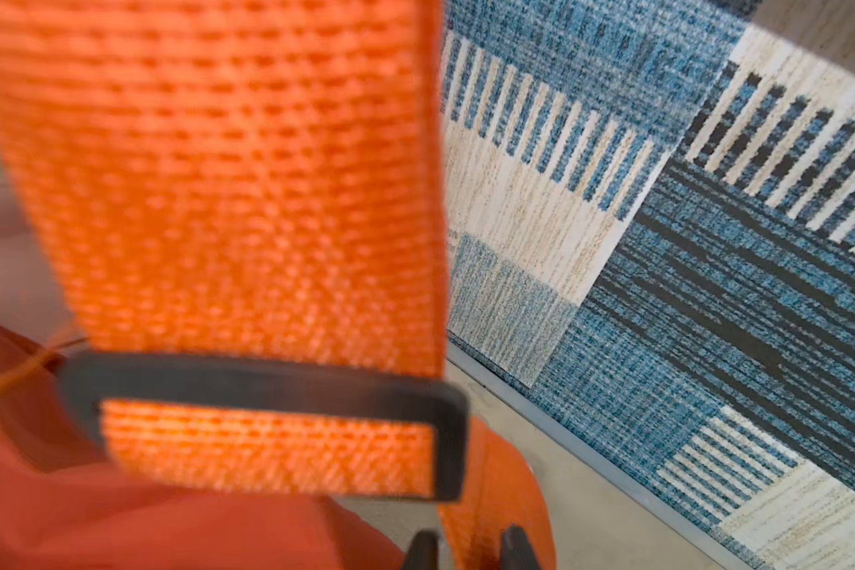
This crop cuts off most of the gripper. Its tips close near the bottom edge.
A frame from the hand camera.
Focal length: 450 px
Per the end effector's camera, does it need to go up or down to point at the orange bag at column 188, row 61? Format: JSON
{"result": "up"}
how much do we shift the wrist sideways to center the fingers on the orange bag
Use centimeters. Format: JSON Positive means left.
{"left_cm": 2.8}
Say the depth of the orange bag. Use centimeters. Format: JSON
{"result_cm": 4.4}
